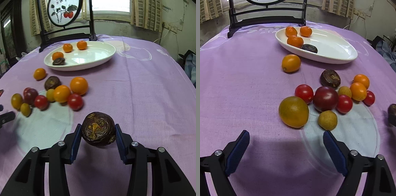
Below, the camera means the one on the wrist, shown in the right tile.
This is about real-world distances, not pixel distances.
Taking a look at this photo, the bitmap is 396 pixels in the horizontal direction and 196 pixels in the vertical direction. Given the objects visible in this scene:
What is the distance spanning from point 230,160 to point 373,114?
24.1 cm

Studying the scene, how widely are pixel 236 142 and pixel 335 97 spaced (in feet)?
0.445

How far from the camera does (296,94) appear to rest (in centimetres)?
15.5

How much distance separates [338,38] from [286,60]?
284mm

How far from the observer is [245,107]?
148 mm

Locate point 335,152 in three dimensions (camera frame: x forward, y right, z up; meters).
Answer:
(0.083, 0.036, -0.049)

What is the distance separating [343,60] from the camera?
8.36 inches

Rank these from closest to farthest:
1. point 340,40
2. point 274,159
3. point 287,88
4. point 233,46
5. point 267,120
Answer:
point 274,159 → point 267,120 → point 287,88 → point 233,46 → point 340,40

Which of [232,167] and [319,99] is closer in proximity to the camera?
[232,167]

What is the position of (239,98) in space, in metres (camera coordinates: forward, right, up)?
(0.156, -0.098, 0.001)

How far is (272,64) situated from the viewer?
22.0cm

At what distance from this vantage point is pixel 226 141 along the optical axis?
0.365ft

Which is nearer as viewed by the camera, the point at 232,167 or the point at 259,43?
the point at 232,167

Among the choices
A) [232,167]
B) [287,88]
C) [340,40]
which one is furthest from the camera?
[340,40]

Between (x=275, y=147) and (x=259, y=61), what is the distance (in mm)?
190

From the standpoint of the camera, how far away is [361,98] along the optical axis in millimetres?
170

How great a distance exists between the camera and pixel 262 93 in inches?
6.66

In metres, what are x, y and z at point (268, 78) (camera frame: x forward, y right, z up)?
(0.192, -0.056, 0.039)

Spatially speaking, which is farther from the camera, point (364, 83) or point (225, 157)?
point (364, 83)

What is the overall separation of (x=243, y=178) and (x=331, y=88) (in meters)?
0.172

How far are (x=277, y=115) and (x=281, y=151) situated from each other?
5.2 cm

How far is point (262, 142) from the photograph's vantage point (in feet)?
0.397

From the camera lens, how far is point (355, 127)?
0.502 ft
